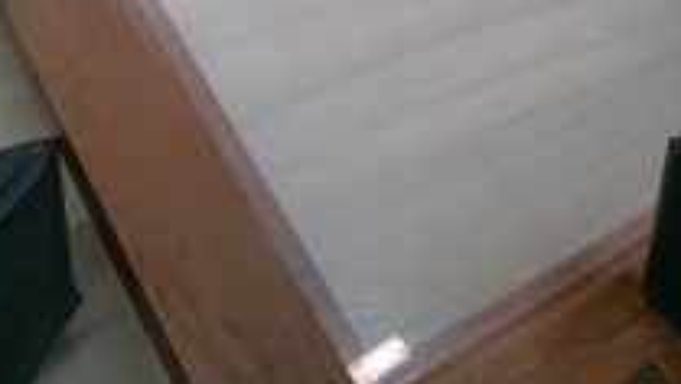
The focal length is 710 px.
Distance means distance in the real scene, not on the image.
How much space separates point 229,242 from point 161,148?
14mm

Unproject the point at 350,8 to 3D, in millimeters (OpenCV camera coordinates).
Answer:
(2, -42, 161)

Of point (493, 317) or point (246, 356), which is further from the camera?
point (493, 317)

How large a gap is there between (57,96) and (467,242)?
9.7 cm

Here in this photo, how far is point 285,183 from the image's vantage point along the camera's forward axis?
5.46 inches

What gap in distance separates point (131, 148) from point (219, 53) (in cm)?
6.8

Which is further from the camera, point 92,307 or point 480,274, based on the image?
point 480,274

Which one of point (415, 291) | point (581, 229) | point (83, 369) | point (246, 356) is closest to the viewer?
point (246, 356)

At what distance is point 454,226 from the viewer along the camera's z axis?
153 mm

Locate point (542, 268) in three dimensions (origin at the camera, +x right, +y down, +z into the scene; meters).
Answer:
(0.044, 0.016, 0.160)

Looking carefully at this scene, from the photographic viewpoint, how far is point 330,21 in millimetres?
157

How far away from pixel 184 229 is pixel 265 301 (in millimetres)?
12

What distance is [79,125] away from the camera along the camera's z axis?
7.7 centimetres

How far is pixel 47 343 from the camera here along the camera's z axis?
0.278 feet

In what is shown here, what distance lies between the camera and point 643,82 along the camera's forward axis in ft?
0.65

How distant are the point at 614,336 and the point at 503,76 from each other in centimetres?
9.6

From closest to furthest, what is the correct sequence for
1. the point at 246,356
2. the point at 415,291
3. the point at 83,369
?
the point at 246,356, the point at 83,369, the point at 415,291

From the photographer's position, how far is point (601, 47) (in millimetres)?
194

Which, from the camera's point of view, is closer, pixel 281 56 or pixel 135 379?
pixel 135 379

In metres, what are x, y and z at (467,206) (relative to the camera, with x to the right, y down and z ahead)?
(0.027, 0.003, 0.156)

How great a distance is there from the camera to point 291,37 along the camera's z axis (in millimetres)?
151

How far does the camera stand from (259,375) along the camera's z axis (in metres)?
0.07

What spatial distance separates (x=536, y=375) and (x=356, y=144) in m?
0.07
